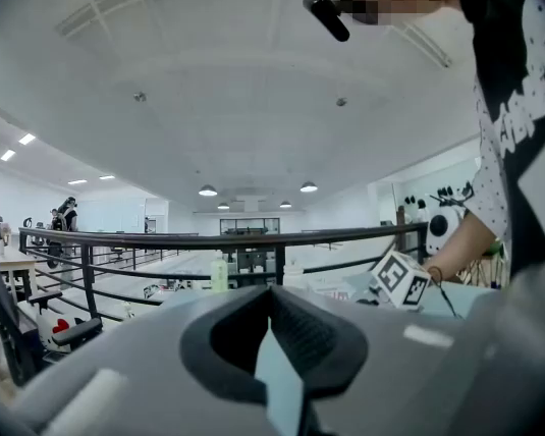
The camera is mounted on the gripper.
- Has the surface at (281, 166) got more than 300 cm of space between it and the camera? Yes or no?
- yes
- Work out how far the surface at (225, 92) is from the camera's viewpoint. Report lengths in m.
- 2.288 m
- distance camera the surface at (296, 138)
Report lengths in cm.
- 387.6 cm
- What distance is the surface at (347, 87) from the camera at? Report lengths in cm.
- 223.8 cm
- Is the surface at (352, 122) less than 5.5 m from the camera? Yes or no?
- yes
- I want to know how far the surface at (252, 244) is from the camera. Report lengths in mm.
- 886 mm
